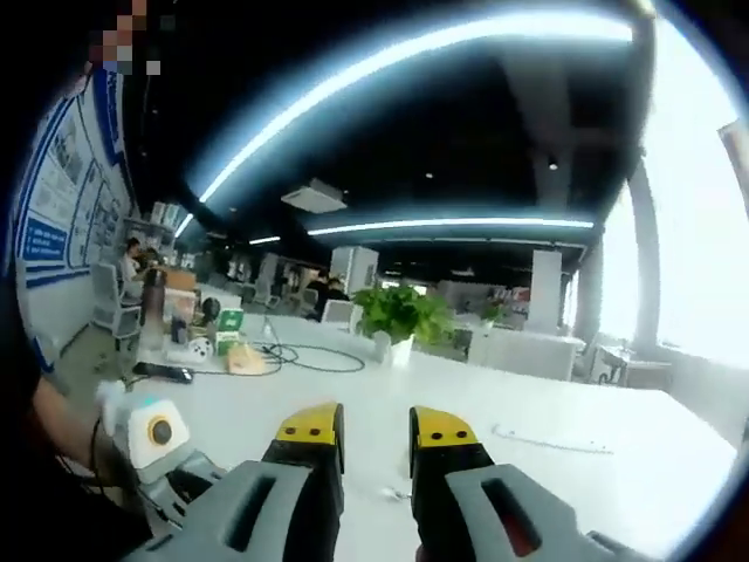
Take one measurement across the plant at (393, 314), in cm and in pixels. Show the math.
Real span ≈ 32.4 cm
Opposite edges: (363, 315), (449, 313)
Span in pixels = √((449 − 363)² + (315 − 313)²) = 86 px
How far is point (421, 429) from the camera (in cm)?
8.3
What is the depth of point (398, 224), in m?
4.157
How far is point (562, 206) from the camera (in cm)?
269.9
